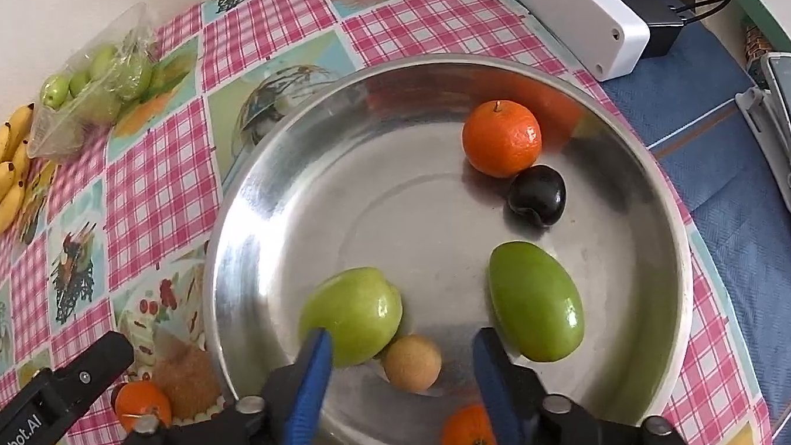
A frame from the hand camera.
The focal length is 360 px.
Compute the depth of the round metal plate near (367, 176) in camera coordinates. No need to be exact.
Its depth is about 20 cm.
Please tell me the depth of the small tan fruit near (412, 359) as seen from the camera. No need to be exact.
I'd estimate 15 cm.
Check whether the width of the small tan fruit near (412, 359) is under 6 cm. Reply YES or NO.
YES
